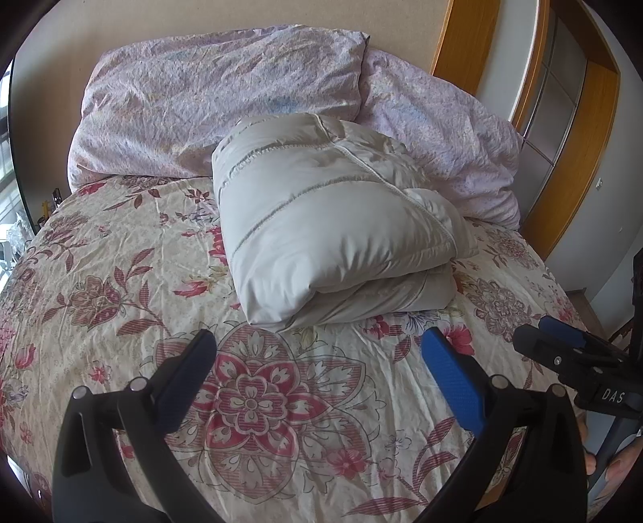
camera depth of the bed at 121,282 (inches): 8.2
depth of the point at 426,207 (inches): 9.7
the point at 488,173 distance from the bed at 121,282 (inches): 28.9
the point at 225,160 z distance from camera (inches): 10.3
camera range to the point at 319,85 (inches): 14.2
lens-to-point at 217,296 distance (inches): 9.1
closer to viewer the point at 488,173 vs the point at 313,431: point at 313,431
